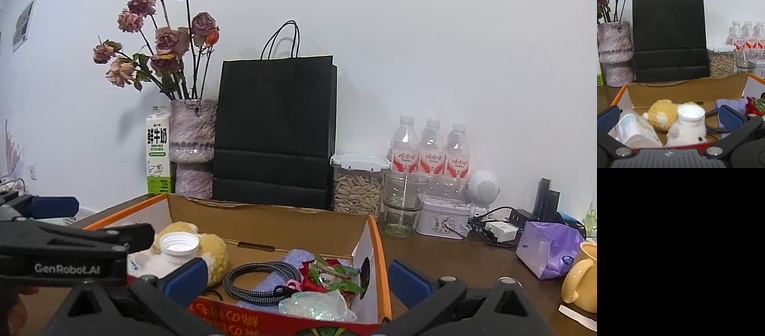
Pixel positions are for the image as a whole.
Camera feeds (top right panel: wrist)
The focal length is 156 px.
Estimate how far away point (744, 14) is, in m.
0.614
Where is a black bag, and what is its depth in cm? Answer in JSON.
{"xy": [669, 36], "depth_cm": 53.0}
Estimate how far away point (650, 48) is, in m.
0.539
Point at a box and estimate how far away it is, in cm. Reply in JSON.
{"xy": [687, 91], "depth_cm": 38.8}
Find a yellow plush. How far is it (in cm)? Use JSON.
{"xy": [663, 113], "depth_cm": 26.4}
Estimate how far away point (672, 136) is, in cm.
20.0
